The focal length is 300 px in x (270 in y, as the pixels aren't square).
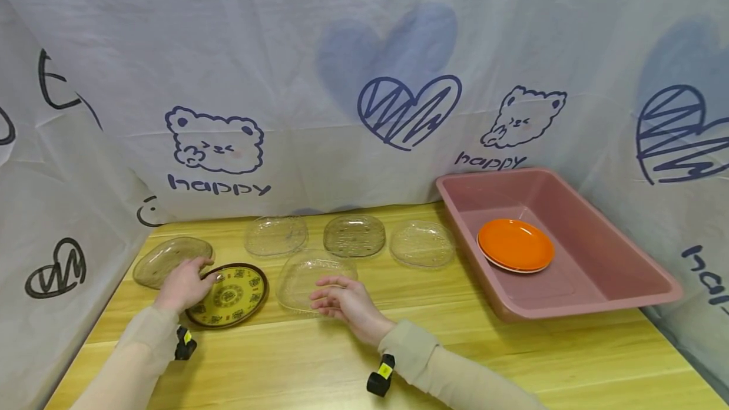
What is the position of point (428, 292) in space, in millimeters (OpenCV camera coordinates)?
(127, 193, 589)

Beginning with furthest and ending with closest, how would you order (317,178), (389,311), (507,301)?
(317,178)
(389,311)
(507,301)

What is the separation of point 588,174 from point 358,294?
604mm

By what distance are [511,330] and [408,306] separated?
0.611ft

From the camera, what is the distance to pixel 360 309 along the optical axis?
0.43 meters

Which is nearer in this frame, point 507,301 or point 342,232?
point 507,301

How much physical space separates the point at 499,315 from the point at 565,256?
0.779 ft

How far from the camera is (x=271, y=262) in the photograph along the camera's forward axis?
2.092ft

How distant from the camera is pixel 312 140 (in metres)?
0.57

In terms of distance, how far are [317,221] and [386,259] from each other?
0.681 ft

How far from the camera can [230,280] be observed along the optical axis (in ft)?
1.99

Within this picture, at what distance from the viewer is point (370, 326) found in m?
0.41

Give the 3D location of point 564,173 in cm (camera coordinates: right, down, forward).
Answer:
(49.1, -8.6, 72.6)

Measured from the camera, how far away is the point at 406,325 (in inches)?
15.85

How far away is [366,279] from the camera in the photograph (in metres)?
0.61

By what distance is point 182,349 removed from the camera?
0.44 m

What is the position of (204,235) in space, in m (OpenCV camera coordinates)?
(-0.382, 0.081, 0.706)

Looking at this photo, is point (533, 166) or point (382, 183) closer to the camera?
point (382, 183)

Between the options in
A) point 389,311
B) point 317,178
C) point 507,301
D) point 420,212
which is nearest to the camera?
point 507,301

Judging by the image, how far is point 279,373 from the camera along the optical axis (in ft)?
1.54

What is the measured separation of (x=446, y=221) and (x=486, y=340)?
1.014ft

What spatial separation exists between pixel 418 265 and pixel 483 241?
15.8 centimetres

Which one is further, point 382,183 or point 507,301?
point 382,183
